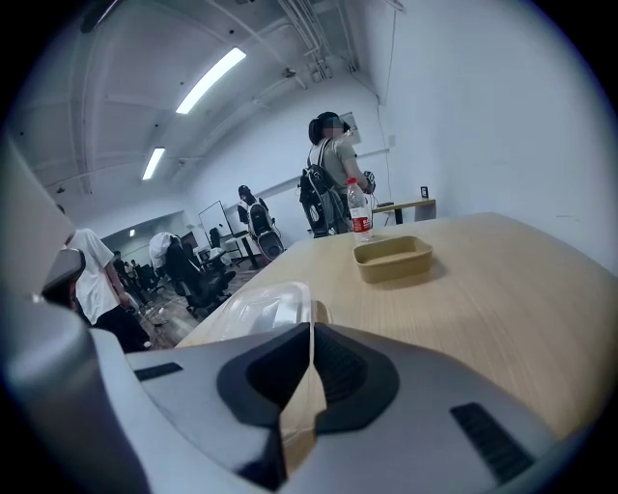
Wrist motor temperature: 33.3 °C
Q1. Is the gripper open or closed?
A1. The gripper looks closed, or very nearly so.

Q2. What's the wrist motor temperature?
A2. 33.3 °C

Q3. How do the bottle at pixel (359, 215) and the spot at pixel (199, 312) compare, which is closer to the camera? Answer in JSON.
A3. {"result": "bottle at pixel (359, 215)"}

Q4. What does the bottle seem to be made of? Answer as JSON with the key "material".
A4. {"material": "plastic"}

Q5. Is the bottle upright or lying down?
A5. The bottle is standing upright.

